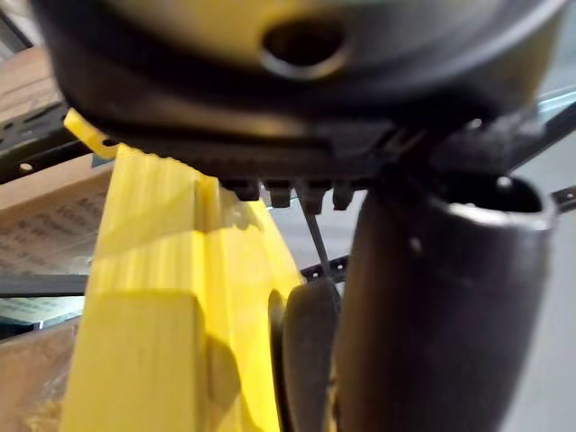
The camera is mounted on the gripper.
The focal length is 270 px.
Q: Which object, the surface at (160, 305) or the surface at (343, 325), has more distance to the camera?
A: the surface at (160, 305)
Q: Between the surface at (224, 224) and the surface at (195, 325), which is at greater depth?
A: the surface at (224, 224)
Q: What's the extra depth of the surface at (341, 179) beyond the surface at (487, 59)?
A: roughly 1.0 inches
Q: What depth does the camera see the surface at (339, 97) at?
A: roughly 1.8 inches
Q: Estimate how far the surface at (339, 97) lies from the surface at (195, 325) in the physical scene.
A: roughly 3.0 inches
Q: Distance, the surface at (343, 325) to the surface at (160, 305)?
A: roughly 2.4 inches
